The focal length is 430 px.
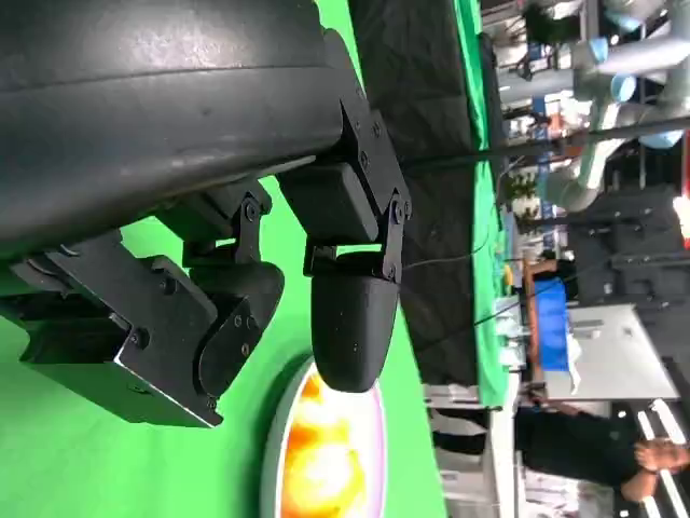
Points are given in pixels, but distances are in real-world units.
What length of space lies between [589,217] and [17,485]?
8.950 ft

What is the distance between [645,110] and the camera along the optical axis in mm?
1572

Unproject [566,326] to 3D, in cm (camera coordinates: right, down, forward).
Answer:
(57.1, 17.4, 111.8)

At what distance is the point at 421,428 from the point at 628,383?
1060mm

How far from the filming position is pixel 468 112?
0.883 metres

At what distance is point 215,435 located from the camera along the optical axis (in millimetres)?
239

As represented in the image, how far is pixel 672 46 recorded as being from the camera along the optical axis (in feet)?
4.510

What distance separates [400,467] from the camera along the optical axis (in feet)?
1.739

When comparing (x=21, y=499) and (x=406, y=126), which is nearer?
(x=21, y=499)

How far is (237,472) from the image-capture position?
0.831ft

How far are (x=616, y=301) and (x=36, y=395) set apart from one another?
8.566 ft

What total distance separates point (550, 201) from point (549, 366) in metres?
0.736

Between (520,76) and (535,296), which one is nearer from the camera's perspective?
(535,296)

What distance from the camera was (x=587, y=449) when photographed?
2200 mm

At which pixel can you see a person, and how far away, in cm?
[581,442], 221.9 cm

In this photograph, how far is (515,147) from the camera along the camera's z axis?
86.7 centimetres

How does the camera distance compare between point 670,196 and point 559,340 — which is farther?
point 670,196

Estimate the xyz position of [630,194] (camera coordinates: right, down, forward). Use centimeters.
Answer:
(154.5, -36.6, 232.6)
